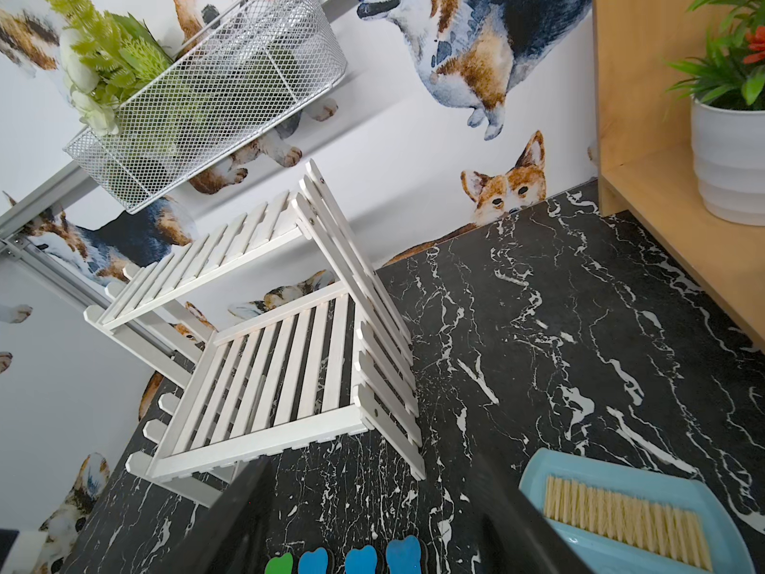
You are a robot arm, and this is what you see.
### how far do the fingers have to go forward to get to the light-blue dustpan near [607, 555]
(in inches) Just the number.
3.1

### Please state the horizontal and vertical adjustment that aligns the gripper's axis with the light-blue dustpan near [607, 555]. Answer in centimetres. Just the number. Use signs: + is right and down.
+18.6, +20.0

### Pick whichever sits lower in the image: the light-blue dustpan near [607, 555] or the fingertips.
the light-blue dustpan near [607, 555]

